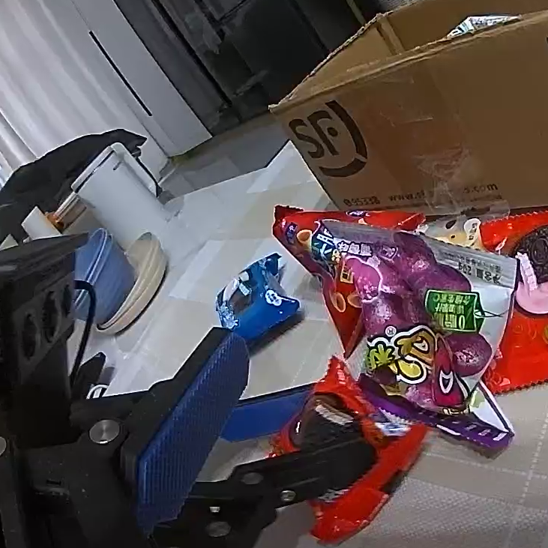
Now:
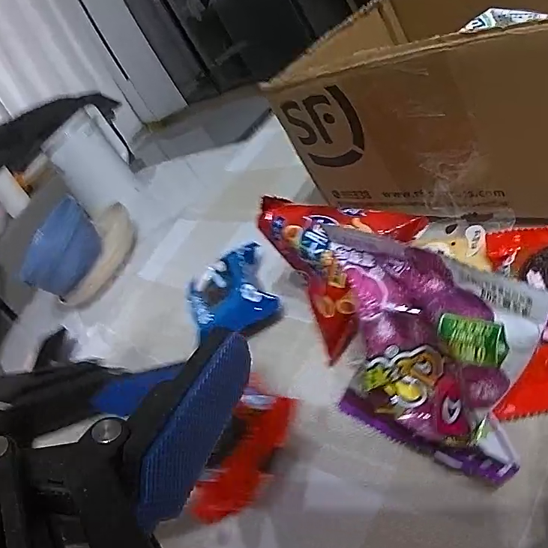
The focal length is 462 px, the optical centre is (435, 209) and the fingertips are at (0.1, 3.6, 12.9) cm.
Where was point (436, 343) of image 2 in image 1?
[429, 320]
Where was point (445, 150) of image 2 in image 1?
[438, 151]
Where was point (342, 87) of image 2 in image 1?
[340, 101]
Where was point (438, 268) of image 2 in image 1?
[422, 249]
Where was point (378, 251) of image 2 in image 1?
[373, 241]
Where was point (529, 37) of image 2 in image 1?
[497, 38]
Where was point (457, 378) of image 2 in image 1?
[447, 349]
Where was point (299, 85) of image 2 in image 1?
[302, 103]
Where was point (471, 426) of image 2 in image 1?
[463, 395]
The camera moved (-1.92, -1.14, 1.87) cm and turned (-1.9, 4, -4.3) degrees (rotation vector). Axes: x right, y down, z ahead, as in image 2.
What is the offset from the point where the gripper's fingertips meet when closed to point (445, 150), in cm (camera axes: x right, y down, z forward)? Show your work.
Match in image 1: (438, 151)
Lens distortion: small
Corrected for the turn = (438, 151) rotated by (1.9, -4, 4.3) degrees = (411, 134)
Parallax in x = 411 − 445 = -34 px
Pixels from centre = 411 − 435 = -24 px
Depth = (focal length × move right − pixels from centre × move ahead) / parallax = (462 × (-1.92) − (-24) × 1.87) / (-34) = (-887.04 − (-44.88)) / (-34) = -842.16 / (-34) = 24.8 cm
Right of the camera = (x − centre x) × depth / focal length = (445 − 435) × 24.8 / 462 = 0.5 cm
Down from the camera = (y − centre y) × depth / focal length = (150 − 209) × 24.8 / 462 = -3.2 cm
From the fingertips = (right, down, depth) − fingertips = (0.5, -3.2, 24.8) − (0.1, 3.6, 12.9) = (0.4, -6.8, 11.9) cm
If I closed now, would that point be between the fingertips? no
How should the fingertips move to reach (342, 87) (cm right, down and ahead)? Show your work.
Match in image 1: (340, 101)
Lens distortion: small
Corrected for the turn = (340, 101) rotated by (1.9, -4, 4.3) degrees = (314, 75)
Parallax in x = 314 − 342 = -28 px
Pixels from centre = 314 − 435 = -121 px
Depth = (focal length × move right − pixels from centre × move ahead) / parallax = (462 × (-1.92) − (-121) × 1.87) / (-28) = (-887.04 − (-226.27)) / (-28) = -660.77 / (-28) = 23.6 cm
Right of the camera ≈ -4.9 cm
Down from the camera ≈ -6.5 cm
From the fingertips = (right, down, depth) − fingertips = (-4.9, -6.5, 23.6) − (0.1, 3.6, 12.9) = (-5.0, -10.1, 10.7) cm
If I closed now, would that point be between the fingertips? no
